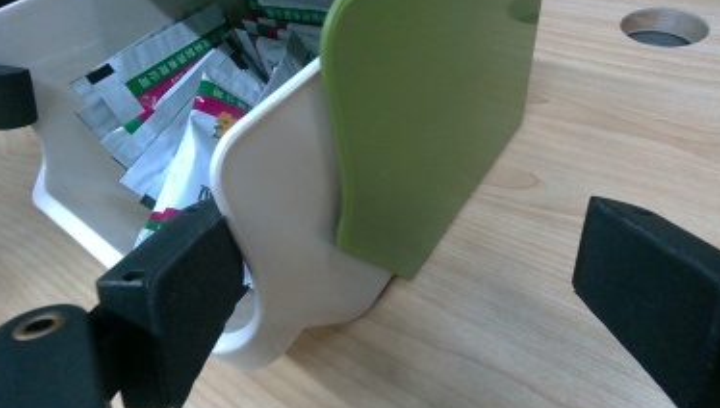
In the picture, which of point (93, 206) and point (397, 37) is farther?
point (93, 206)

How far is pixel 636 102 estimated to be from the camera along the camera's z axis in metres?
0.23

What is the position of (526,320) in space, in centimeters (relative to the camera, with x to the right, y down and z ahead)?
(6.6, 4.6, 16.5)

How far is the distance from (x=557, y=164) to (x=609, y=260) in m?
0.14

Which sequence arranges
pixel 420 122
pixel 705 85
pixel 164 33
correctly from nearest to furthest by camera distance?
pixel 420 122
pixel 164 33
pixel 705 85

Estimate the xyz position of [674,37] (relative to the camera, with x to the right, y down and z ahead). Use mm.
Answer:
(219, -116, 284)

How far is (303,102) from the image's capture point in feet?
0.27

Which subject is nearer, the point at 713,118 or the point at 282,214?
the point at 282,214

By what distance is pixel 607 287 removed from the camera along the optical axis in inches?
3.35

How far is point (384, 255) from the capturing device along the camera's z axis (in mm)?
148

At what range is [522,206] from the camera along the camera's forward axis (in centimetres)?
20.0

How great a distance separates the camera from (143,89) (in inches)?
6.91

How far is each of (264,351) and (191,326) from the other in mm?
47

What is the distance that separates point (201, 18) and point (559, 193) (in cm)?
18.6

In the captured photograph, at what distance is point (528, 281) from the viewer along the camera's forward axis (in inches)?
6.89

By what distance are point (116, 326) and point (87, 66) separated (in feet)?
0.48

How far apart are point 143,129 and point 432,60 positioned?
12.2cm

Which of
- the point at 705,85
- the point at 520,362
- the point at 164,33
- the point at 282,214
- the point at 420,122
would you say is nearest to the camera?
the point at 282,214

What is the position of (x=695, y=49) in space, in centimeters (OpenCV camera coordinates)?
(20.7, -9.6, 25.2)

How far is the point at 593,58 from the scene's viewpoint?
0.26 metres

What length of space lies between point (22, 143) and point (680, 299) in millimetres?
393

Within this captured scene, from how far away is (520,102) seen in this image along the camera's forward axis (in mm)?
216

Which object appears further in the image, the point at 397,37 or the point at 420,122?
the point at 420,122
